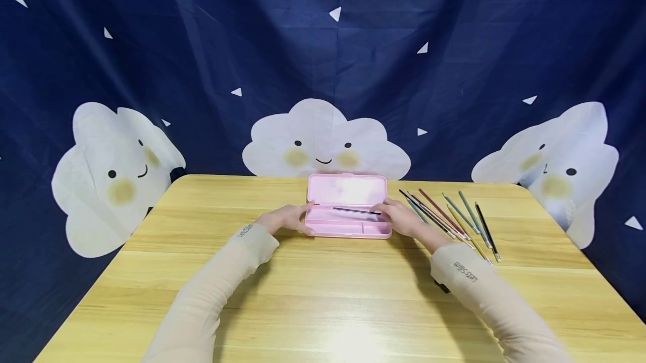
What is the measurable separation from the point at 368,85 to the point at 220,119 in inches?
13.90

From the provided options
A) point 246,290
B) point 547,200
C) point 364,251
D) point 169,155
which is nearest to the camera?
point 246,290

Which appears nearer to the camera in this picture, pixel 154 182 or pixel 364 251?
pixel 364 251

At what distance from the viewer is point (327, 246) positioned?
519mm

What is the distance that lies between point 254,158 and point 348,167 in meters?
0.26

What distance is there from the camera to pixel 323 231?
0.53 meters

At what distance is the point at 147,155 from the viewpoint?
1.966ft

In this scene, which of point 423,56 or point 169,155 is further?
point 169,155

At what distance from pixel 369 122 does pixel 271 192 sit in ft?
1.05

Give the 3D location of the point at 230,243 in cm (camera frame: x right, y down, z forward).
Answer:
(-14.7, 10.6, 36.6)

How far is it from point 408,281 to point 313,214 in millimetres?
256

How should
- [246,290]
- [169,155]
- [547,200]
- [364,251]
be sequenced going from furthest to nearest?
[169,155] → [547,200] → [364,251] → [246,290]

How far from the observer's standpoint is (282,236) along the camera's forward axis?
54.3 centimetres

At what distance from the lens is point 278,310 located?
425 mm

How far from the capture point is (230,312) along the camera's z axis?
0.42 meters

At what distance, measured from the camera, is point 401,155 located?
62.7 cm

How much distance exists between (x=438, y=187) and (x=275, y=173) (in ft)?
1.52

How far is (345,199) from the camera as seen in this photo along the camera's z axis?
0.60m

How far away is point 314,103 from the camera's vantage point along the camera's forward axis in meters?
0.52

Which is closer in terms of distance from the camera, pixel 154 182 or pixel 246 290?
pixel 246 290

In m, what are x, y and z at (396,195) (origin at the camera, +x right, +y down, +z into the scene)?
(0.191, 0.043, 0.639)

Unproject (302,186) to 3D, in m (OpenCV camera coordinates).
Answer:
(-0.064, 0.017, 0.663)

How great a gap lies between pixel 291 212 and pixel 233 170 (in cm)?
29.5
